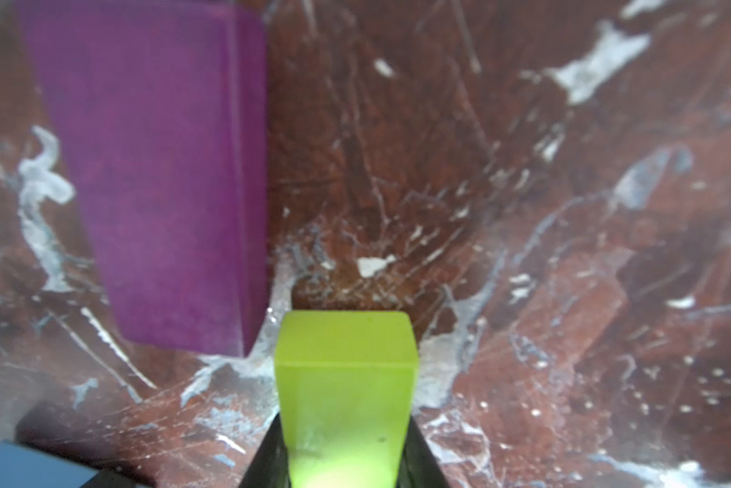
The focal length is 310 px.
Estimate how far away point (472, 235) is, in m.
0.065
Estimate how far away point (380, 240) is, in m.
0.067
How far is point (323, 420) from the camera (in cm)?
7.1
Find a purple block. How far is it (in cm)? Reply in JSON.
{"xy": [150, 65], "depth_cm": 4.1}
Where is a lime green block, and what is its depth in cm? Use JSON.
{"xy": [347, 359], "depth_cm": 6.2}
